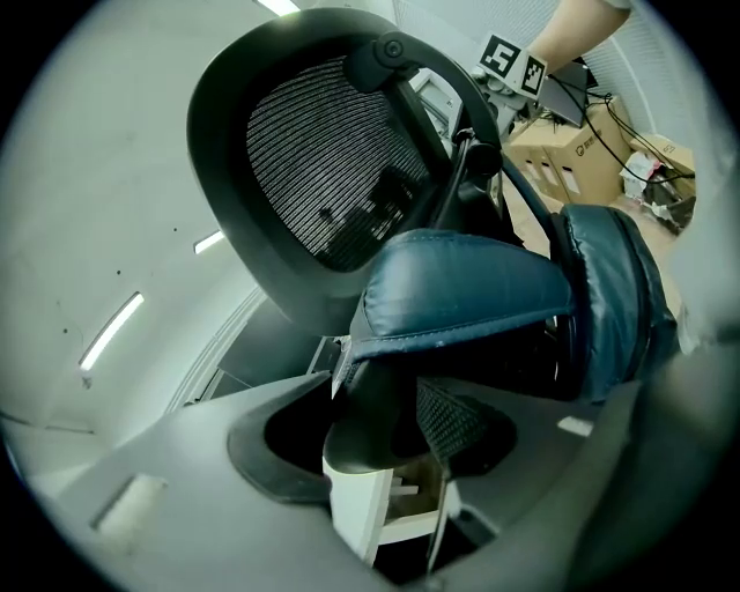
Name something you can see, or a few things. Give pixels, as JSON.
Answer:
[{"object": "blue padded cushion", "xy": [470, 288]}]

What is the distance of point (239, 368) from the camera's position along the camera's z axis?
19.09 inches

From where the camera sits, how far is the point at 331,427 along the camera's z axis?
8.1 centimetres
